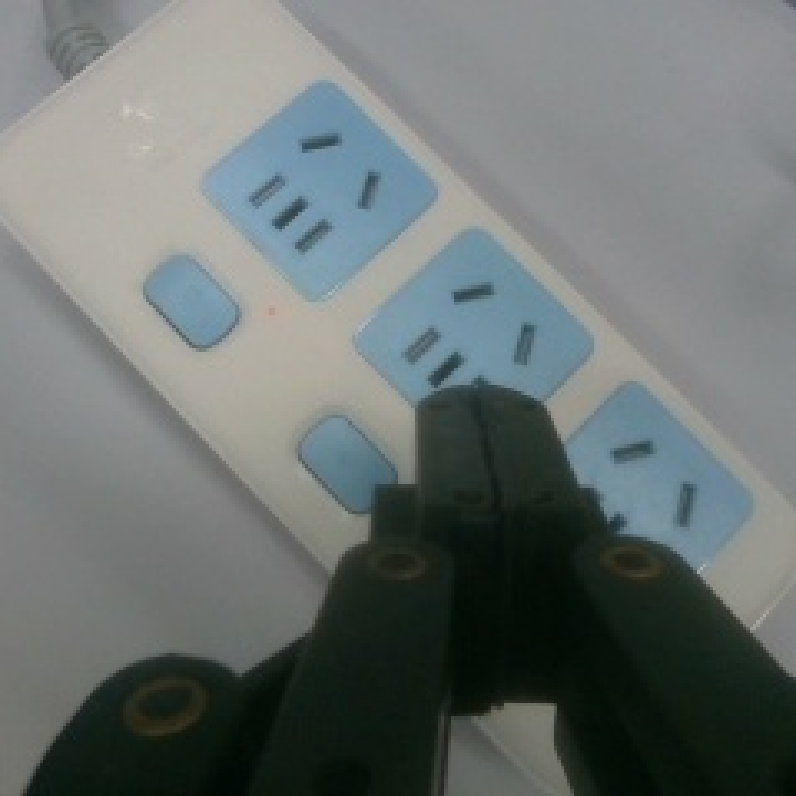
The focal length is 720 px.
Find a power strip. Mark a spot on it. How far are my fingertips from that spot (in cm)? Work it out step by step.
Where the fingertips would meet: pixel (467, 440), depth ≈ 11.2 cm
Power strip: pixel (286, 260), depth ≈ 13.6 cm
Forward = object depth - fingertip depth = 13.6 - 11.2 = 2.4 cm
Right of the fingertips ≈ -3.2 cm
Down from the fingertips ≈ -3.2 cm
Distance = sqrt(forward^2 + right^2 + down^2) = sqrt(2.4^2 + (-3.2)^2 + (-3.2)^2) = 5.1 cm
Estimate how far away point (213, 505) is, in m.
0.157
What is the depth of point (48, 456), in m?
0.156
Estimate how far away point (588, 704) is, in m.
0.069
